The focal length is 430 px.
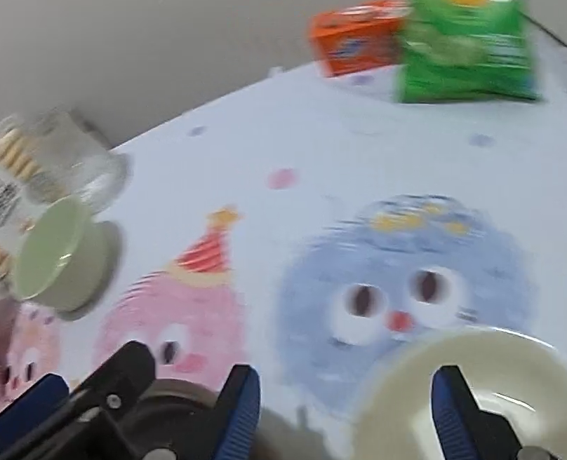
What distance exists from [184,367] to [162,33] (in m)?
0.913

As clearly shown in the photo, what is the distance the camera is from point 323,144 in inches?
14.87

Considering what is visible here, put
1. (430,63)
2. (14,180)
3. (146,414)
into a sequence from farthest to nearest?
(14,180) > (430,63) > (146,414)

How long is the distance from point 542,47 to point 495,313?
5.001 feet

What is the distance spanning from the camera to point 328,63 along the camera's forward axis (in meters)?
0.417

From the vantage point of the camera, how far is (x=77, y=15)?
88.9cm

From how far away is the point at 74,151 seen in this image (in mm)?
425

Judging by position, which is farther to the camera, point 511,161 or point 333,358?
point 511,161

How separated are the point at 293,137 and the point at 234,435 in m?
0.338

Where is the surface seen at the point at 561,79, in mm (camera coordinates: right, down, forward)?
(911, -537, 1175)

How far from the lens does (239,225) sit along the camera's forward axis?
0.364 meters

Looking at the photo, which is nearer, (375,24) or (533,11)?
(375,24)

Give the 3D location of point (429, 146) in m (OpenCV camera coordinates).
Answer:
(0.115, -0.069, 0.330)

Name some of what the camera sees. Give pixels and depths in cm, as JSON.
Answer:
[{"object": "green chip bag", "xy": [460, 4], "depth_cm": 29.0}]

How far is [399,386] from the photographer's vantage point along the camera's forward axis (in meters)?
0.175

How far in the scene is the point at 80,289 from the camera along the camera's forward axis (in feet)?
1.241

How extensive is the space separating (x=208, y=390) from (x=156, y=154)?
329 mm

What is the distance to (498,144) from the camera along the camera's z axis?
0.993 ft
